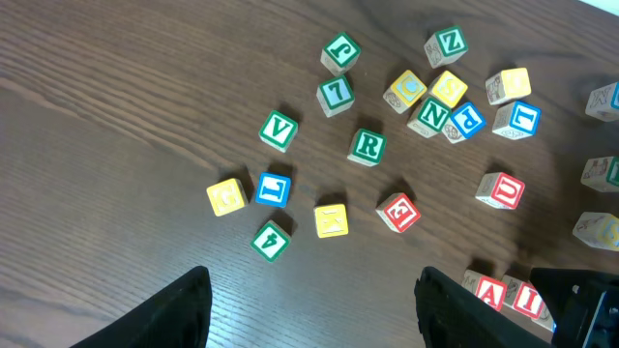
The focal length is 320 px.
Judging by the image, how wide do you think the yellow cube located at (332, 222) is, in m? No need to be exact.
I'd put it at 0.03m.
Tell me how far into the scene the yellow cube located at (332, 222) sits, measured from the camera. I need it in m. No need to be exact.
The depth is 0.31m.
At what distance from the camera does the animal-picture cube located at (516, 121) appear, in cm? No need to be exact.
About 33cm.
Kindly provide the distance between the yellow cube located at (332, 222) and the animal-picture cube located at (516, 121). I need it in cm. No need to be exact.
About 22cm.
